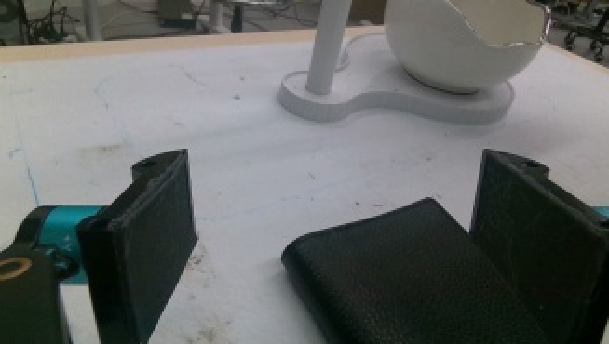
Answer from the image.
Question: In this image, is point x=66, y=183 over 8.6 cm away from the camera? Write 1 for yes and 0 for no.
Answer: 1

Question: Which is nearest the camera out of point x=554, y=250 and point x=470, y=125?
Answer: point x=554, y=250

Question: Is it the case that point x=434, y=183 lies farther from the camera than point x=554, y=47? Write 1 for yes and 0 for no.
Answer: 0

